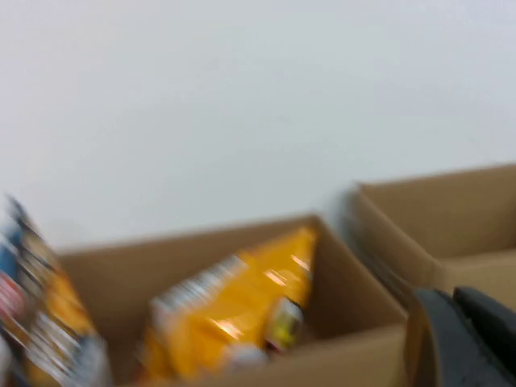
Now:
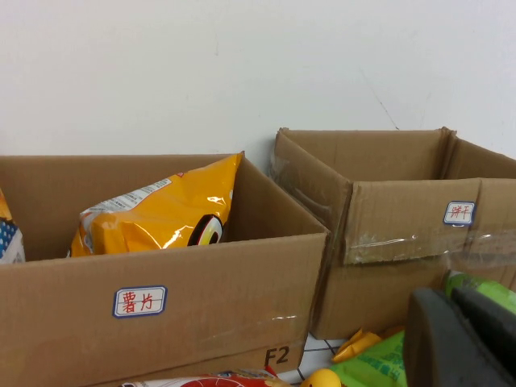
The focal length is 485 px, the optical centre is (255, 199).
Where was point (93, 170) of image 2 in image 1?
[164, 252]
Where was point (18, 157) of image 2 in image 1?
[93, 251]
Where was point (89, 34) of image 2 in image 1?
[148, 120]
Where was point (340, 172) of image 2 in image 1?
[420, 217]
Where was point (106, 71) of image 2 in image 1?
[168, 152]
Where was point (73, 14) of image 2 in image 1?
[131, 105]
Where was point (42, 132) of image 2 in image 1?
[113, 217]
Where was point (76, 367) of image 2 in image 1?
out of view
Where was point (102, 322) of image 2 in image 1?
out of view
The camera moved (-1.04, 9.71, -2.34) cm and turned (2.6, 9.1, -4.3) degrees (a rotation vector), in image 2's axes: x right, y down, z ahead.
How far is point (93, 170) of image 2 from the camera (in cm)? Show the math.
Same point in image 1: (164, 252)
Lens distortion: small
Corrected for the turn = (164, 252) rotated by (-2.6, -9.1, 4.3) degrees = (75, 267)
Disparity in y = 267 - 170 = 97 px
Pixels from centre = 267 - 199 = 68 px
Depth = (focal length * move down - pixels from centre * move ahead) / disparity = (485 * 9.71 - 68 * (-2.34)) / 97 = (4709.35 - (-159.12)) / 97 = 4868.47 / 97 = 50.2 cm
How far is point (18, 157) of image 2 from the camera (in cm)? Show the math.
Same point in image 1: (93, 251)
Lens distortion: small
Corrected for the turn = (93, 251) rotated by (-2.6, -9.1, 4.3) degrees = (-4, 262)
Disparity in y = 262 - 157 = 105 px
Pixels from centre = 262 - 199 = 63 px
Depth = (focal length * move down - pixels from centre * move ahead) / disparity = (485 * 9.71 - 63 * (-2.34)) / 105 = (4709.35 - (-147.42)) / 105 = 4856.77 / 105 = 46.3 cm
